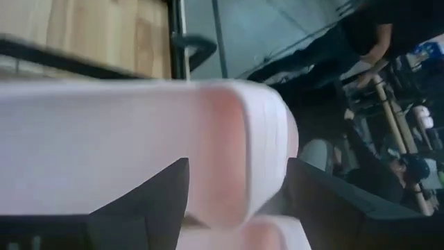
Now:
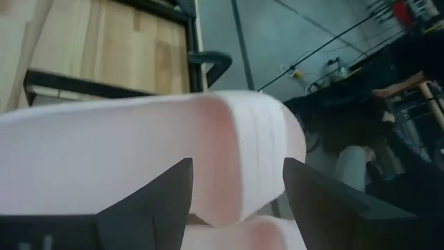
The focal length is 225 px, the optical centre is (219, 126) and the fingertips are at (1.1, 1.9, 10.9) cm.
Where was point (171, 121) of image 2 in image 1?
[171, 109]
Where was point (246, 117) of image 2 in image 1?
[257, 111]
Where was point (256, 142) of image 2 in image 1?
[264, 139]
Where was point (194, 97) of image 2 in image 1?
[201, 86]
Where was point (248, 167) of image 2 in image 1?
[254, 166]
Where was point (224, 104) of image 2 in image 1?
[235, 96]
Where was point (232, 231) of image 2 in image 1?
[229, 232]
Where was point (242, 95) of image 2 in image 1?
[253, 87]
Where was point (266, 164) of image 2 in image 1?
[270, 164]
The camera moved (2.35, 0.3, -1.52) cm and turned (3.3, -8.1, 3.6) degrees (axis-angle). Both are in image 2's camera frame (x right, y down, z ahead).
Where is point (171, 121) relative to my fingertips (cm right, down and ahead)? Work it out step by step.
Same point in image 1: (171, 109)
Lens distortion: small
Without the rotation = (171, 109) rotated by (-3.3, 8.1, -3.6) degrees = (203, 124)
Parallax in x = 203 − 171 = 32 px
Pixels from centre = 203 − 219 = -16 px
Depth = (focal length × move right − pixels from centre × move ahead) / parallax = (225 × 2.35 − (-16) × (-1.52)) / 32 = (528.75 − 24.32) / 32 = 504.43 / 32 = 15.8 cm
Right of the camera = (x − centre x) × depth / focal length = (171 − 219) × 15.8 / 225 = -3.4 cm
Down from the camera = (y − centre y) × depth / focal length = (121 − 126) × 15.8 / 225 = -0.4 cm
From the fingertips = (right, down, depth) − fingertips = (-3.4, -0.4, 15.8) − (1.1, 1.9, 10.9) = (-4.5, -2.3, 4.9) cm
Between the fingers? no
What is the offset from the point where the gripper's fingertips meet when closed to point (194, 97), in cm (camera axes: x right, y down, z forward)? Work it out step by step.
Same point in image 1: (201, 86)
Lens distortion: small
Without the rotation = (201, 86) rotated by (-3.3, 8.1, -3.6) degrees = (231, 100)
Parallax in x = 231 − 194 = 37 px
Pixels from centre = 231 − 219 = 12 px
Depth = (focal length × move right − pixels from centre × move ahead) / parallax = (225 × 2.35 − 12 × (-1.52)) / 37 = (528.75 − (-18.24)) / 37 = 546.99 / 37 = 14.8 cm
Right of the camera = (x − centre x) × depth / focal length = (194 − 219) × 14.8 / 225 = -1.6 cm
Down from the camera = (y − centre y) × depth / focal length = (97 − 126) × 14.8 / 225 = -1.9 cm
From the fingertips = (right, down, depth) − fingertips = (-1.6, -1.9, 14.8) − (1.1, 1.9, 10.9) = (-2.7, -3.8, 3.9) cm
Between the fingers? no
